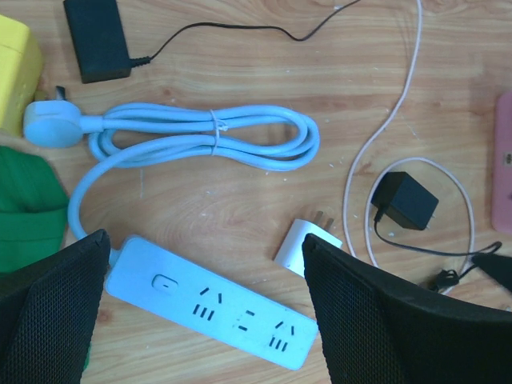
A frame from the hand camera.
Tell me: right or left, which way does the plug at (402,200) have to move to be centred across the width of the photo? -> left
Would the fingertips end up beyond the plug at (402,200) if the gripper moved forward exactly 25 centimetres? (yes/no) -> yes
